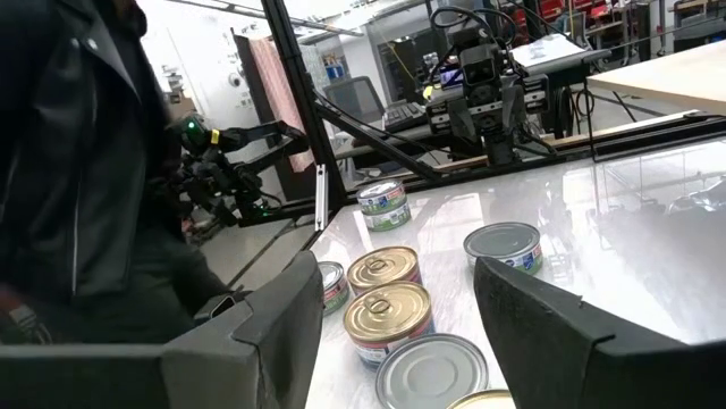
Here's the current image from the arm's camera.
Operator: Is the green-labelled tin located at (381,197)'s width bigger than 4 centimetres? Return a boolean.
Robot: True
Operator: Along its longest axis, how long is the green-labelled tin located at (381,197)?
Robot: It's 8.0 centimetres long.
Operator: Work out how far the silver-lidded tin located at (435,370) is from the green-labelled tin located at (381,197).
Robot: Roughly 36.7 centimetres in a straight line.
